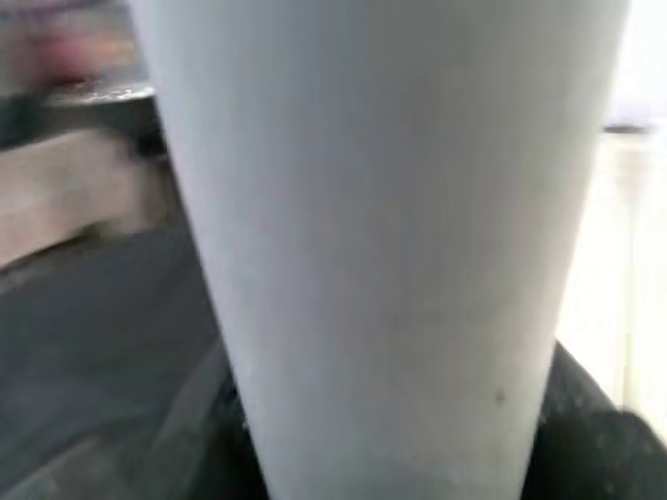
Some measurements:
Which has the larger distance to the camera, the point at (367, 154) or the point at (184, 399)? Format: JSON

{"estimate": "point at (184, 399)"}

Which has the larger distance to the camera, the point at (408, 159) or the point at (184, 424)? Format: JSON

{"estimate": "point at (184, 424)"}

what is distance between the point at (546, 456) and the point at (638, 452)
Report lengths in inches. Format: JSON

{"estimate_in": 0.5}

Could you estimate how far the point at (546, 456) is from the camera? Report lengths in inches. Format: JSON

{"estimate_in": 2.5}

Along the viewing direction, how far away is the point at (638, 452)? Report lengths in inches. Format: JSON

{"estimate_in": 2.3}

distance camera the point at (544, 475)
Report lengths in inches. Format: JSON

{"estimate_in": 2.5}

